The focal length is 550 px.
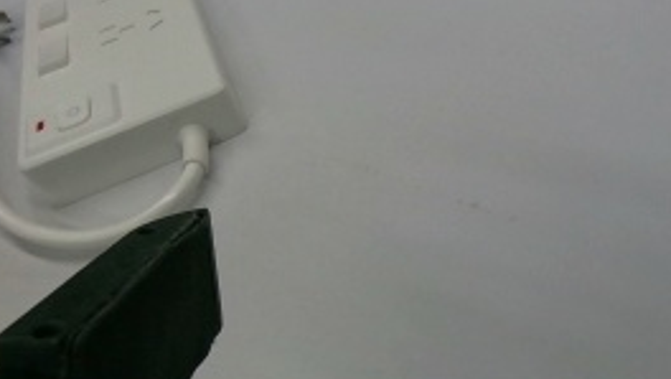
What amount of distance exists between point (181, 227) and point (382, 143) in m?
0.15

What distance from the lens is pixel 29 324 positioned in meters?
0.07

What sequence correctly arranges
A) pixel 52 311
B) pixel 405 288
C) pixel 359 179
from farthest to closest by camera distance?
pixel 359 179, pixel 405 288, pixel 52 311

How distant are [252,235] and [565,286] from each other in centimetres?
11.3

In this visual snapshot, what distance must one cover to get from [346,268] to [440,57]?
117 mm

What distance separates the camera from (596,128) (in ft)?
0.66

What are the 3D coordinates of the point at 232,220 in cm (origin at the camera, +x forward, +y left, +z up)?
(21.9, 3.8, -1.2)

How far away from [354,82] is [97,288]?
19.7cm

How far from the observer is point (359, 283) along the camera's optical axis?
186 millimetres

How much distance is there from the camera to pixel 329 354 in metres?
0.17

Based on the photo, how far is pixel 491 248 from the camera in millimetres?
181

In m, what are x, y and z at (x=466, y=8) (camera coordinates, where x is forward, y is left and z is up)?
(0.274, -0.067, 0.092)

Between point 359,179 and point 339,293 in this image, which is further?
point 359,179

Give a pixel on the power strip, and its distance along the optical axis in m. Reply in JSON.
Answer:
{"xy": [113, 52], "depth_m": 0.274}

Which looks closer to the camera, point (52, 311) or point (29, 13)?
point (52, 311)

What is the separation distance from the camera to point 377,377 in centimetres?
16.3

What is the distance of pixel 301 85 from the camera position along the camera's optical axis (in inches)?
10.41

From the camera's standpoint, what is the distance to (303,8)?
1.015 feet
